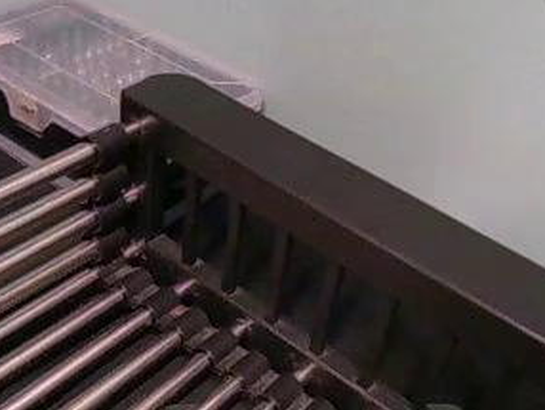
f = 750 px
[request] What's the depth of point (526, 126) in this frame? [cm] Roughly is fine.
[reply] roughly 31 centimeters
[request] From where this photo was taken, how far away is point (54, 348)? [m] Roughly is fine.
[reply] roughly 0.29 meters
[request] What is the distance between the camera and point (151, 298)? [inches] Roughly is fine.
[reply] roughly 12 inches
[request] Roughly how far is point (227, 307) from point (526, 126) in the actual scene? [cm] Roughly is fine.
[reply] roughly 14 centimeters
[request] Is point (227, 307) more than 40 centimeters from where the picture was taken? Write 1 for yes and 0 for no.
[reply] 0
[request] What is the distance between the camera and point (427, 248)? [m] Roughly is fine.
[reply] roughly 0.24 meters
